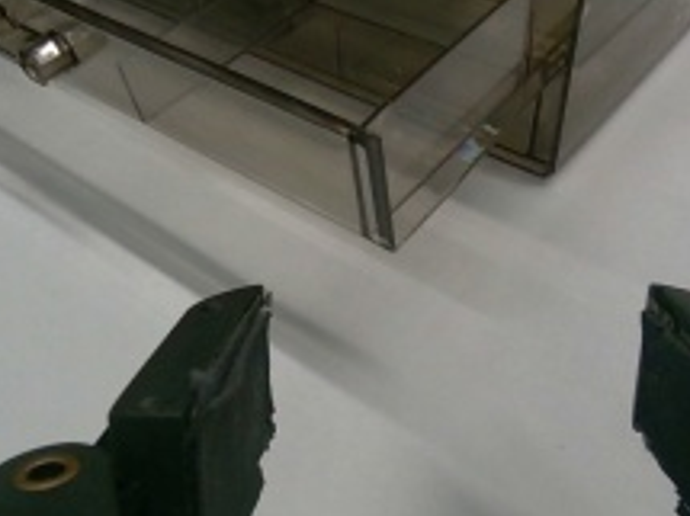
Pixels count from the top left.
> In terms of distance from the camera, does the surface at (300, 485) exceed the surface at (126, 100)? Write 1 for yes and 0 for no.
0
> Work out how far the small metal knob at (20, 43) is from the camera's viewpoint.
about 18.1 centimeters
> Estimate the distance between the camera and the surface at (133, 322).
about 18.0 centimeters
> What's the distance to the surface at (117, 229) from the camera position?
about 20.4 centimeters
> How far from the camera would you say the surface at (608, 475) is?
about 13.9 centimeters
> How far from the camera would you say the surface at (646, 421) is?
about 9.2 centimeters
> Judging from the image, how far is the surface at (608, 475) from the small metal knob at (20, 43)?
about 17.1 centimeters
